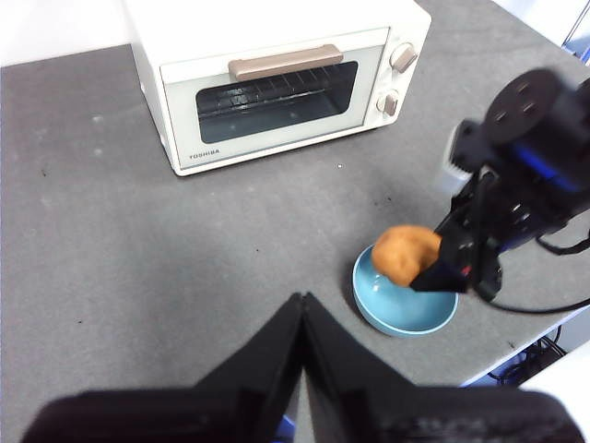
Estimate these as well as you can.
### I'm trying to figure out where the handle is compared to the tips of the gripper fingers. Can you give me x, y, z in centimetres? The axes follow the camera: x right, y down, z forward.
(1.6, -21.9, 35.9)

### In the camera frame (x right, y down, z forward), what are the coordinates of the orange-brown potato if the origin is placed at the point where the gripper's fingertips meet? Use centimetres.
(10.8, -0.2, 31.3)

